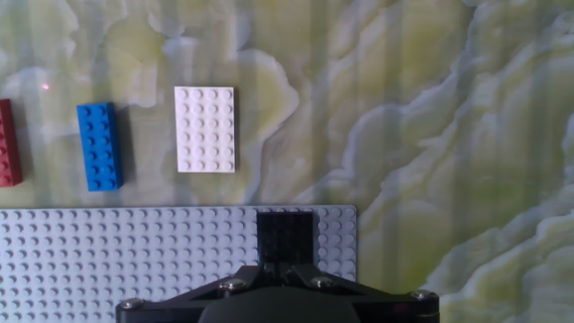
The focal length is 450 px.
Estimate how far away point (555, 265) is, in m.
0.271
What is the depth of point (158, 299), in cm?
27.0
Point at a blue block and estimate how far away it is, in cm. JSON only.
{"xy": [96, 114], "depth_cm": 24.2}
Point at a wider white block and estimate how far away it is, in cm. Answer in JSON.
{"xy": [206, 135], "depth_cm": 25.2}
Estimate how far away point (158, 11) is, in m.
0.243
